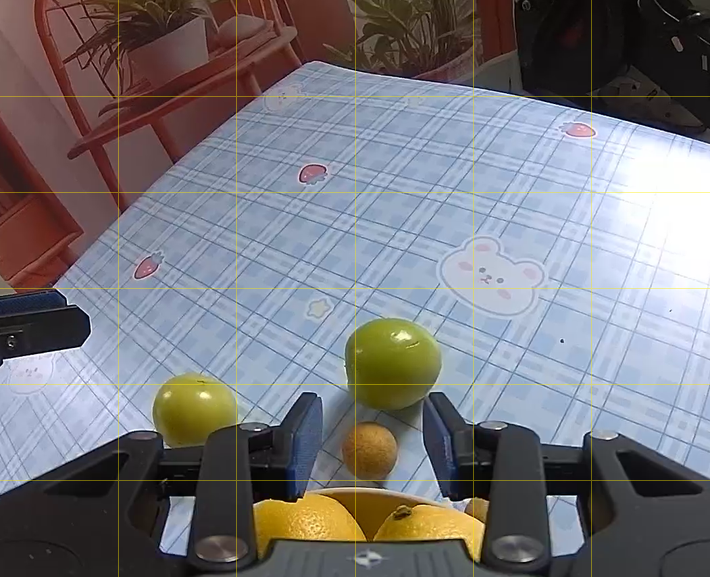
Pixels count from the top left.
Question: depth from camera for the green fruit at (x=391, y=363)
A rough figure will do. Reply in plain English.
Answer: Roughly 237 millimetres from the viewpoint.

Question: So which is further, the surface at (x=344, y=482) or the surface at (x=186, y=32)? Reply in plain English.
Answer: The more distant is the surface at (x=186, y=32).

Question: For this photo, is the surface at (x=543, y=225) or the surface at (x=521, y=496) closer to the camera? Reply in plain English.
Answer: It looks like the surface at (x=521, y=496) is nearer.

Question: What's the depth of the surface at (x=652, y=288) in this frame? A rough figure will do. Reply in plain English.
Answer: That's 261 millimetres.

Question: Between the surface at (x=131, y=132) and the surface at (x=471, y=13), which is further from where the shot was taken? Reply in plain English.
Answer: The surface at (x=471, y=13).

